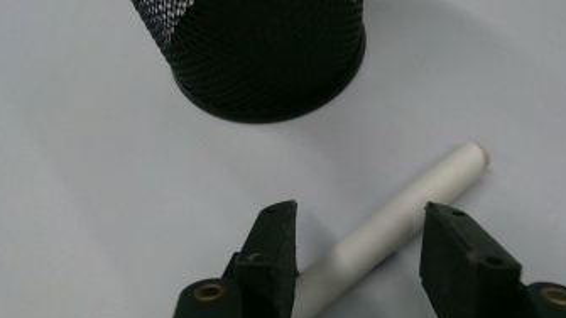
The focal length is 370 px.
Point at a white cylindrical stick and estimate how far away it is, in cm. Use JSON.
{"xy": [423, 195], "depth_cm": 11.5}
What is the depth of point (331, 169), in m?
0.132
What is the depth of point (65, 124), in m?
0.146
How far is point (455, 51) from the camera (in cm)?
15.1
